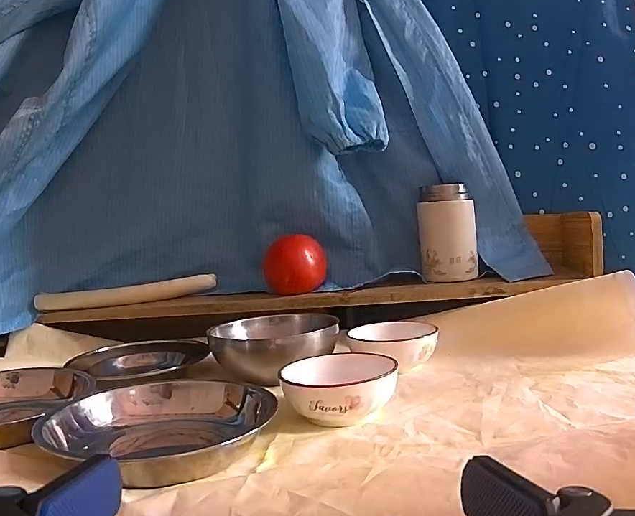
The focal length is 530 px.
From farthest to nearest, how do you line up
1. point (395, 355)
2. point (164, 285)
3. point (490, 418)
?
point (164, 285)
point (395, 355)
point (490, 418)

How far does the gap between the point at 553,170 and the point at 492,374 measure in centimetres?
33.0

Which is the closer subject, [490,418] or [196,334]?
[490,418]

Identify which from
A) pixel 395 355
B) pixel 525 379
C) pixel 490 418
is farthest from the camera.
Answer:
pixel 395 355

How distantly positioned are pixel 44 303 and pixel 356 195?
1.373ft

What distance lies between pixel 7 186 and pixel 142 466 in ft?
1.421

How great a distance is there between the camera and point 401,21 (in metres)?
0.602

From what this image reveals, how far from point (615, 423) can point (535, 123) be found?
0.455 metres

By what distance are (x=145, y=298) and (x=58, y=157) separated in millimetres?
206

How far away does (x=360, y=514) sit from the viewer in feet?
0.713

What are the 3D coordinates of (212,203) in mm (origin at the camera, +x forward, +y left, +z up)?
(666, 132, 71)

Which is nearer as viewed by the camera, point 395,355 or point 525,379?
point 525,379

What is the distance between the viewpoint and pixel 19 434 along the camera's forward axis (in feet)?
1.061

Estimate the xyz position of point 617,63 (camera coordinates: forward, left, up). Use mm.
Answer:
(573, -382, 261)

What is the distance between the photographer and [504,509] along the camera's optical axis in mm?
96

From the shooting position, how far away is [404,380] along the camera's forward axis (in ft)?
1.518

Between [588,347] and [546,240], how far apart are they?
20.0 cm

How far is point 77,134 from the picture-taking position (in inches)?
23.07

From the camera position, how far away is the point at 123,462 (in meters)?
0.260

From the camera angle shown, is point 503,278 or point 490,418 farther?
point 503,278

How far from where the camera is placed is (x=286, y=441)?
333 mm

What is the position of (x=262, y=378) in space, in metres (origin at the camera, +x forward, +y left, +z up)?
(0.464, 0.049, -0.107)

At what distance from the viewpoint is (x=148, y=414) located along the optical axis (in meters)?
0.362
